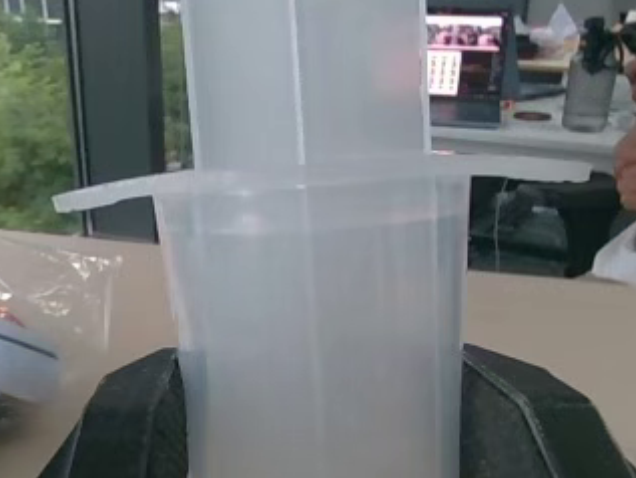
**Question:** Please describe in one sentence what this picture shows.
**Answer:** Two dark gripper fingers hold a translucent plastic item with a wide flange above a light tan tabletop, with a window, a lit screen and a bottle in the background.

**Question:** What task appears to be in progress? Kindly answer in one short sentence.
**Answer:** The gripper appears to be grasping a translucent, flanged plastic object.

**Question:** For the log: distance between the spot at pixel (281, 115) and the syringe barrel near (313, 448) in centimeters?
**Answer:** roughly 3.8 cm

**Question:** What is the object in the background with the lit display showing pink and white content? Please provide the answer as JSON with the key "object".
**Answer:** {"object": "laptop"}

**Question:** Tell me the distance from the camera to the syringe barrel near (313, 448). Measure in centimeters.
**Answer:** roughly 8.8 cm

